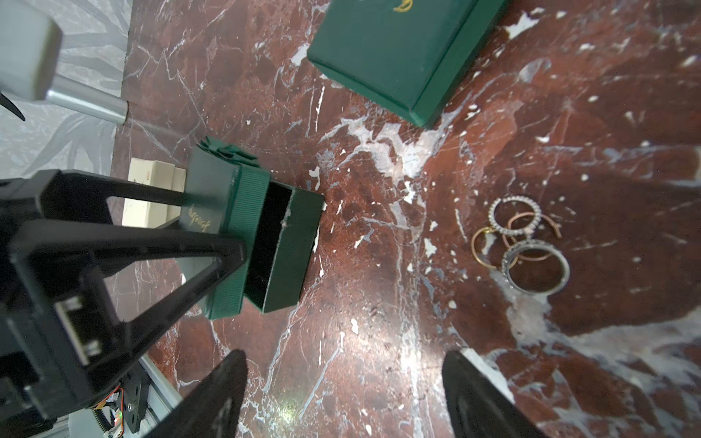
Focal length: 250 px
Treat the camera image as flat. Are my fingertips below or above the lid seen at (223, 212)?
below
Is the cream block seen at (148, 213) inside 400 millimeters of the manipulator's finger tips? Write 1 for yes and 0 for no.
1
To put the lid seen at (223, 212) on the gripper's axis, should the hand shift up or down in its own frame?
up
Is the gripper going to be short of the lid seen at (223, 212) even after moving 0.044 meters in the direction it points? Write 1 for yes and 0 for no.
1
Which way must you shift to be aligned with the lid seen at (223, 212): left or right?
left
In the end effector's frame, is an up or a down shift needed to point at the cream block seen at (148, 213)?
down
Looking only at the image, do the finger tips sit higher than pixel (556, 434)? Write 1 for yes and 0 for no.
1
